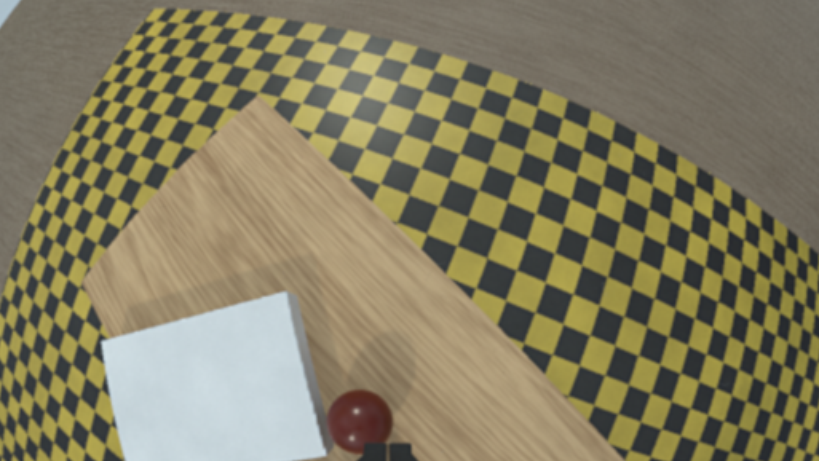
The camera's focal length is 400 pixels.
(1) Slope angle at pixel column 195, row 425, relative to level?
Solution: Around 0 deg.
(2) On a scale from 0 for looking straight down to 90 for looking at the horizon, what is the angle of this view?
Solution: Around 16 deg.
